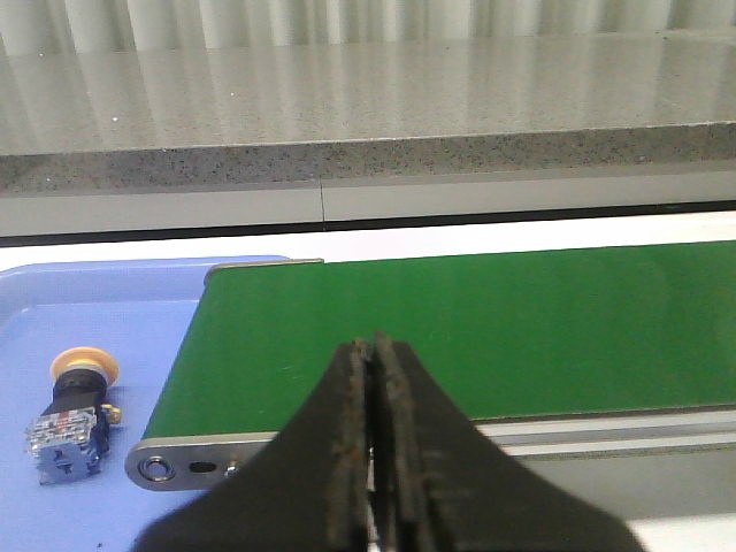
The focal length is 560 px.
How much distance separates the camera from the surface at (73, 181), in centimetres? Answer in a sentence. The depth of the surface at (73, 181) is 53.2 centimetres.
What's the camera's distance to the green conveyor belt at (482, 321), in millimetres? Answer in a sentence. The green conveyor belt at (482, 321) has a depth from the camera of 311 millimetres.
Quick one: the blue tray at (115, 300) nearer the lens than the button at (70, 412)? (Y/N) N
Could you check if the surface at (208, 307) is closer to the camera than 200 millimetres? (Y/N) N
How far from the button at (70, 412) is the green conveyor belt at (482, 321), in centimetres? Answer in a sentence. The segment joining the green conveyor belt at (482, 321) and the button at (70, 412) has a length of 23.2 centimetres.
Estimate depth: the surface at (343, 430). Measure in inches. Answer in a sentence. The distance from the camera to the surface at (343, 430) is 3.2 inches.
